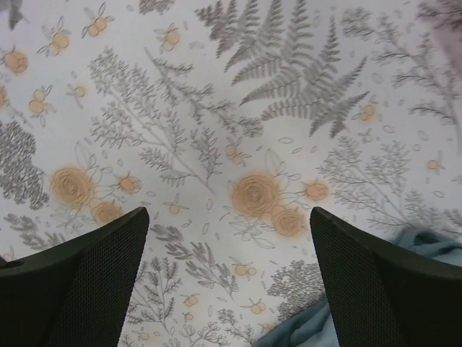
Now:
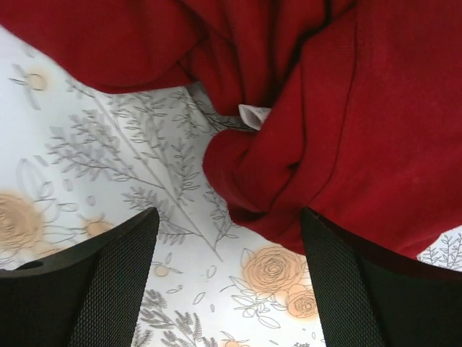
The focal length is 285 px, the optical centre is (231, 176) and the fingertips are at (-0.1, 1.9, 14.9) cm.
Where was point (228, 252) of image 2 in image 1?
[217, 186]
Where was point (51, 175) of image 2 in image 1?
[94, 149]
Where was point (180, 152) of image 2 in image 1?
[169, 117]
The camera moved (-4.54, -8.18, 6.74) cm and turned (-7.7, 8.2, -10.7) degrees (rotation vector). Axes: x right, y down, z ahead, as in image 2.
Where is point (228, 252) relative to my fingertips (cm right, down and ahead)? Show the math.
In image 1: (217, 186)
Lens distortion: small
Corrected for the turn = (217, 186) rotated by (7.7, -8.2, 10.7) degrees = (178, 141)
Disparity in y = 141 − 252 = -111 px
Pixels from centre = 141 − 176 = -35 px
Depth = (focal length × move down − pixels from centre × move ahead) ÷ disparity = (285 × (-8.18) − (-35) × 6.74) ÷ (-111) = (-2331.3 − (-235.9)) ÷ (-111) = -2095.4 ÷ (-111) = 18.9 cm
Right of the camera = (x − centre x) × depth ÷ focal length = (228 − 231) × 18.9 ÷ 285 = -0.2 cm
Down from the camera = (y − centre y) × depth ÷ focal length = (252 − 176) × 18.9 ÷ 285 = 5.0 cm
From the fingertips = (right, down, depth) − fingertips = (-0.2, 5.0, 18.9) − (-0.1, 1.9, 14.9) = (-0.1, 3.1, 4.0) cm
Would closing now pinch that exact spot? no
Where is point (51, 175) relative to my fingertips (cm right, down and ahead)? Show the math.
In image 1: (94, 149)
Lens distortion: small
Corrected for the turn = (94, 149) rotated by (7.7, -8.2, 10.7) degrees = (47, 73)
Disparity in y = 73 − 175 = -102 px
Pixels from centre = 73 − 176 = -103 px
Depth = (focal length × move down − pixels from centre × move ahead) ÷ disparity = (285 × (-8.18) − (-103) × 6.74) ÷ (-102) = (-2331.3 − (-694.22)) ÷ (-102) = -1637.08 ÷ (-102) = 16.0 cm
Right of the camera = (x − centre x) × depth ÷ focal length = (51 − 231) × 16.0 ÷ 285 = -10.1 cm
Down from the camera = (y − centre y) × depth ÷ focal length = (175 − 176) × 16.0 ÷ 285 = -0.1 cm
From the fingertips = (right, down, depth) − fingertips = (-10.1, -0.1, 16.0) − (-0.1, 1.9, 14.9) = (-10.0, -2.0, 1.1) cm
Would closing now pinch that exact spot? no
